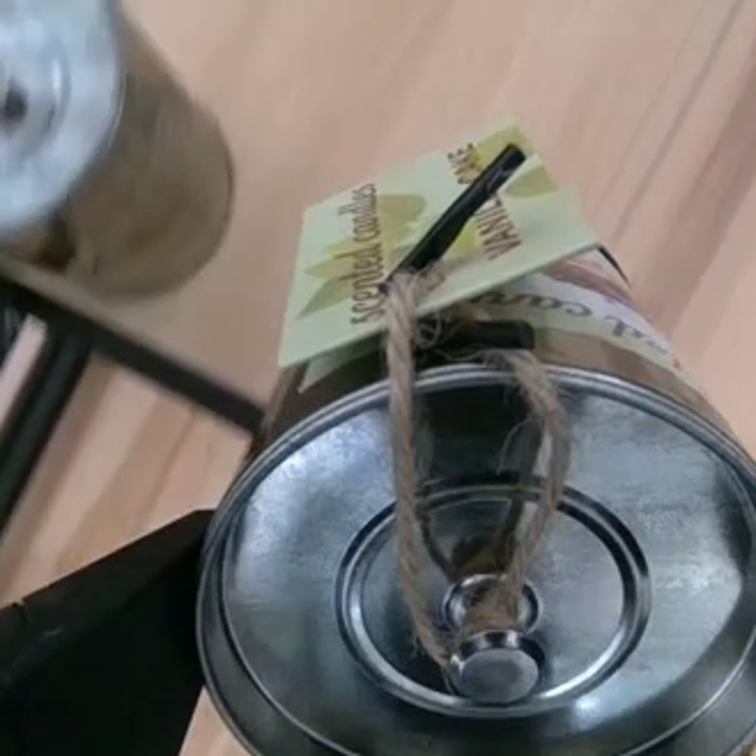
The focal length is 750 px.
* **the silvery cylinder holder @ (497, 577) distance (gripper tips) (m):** 0.025
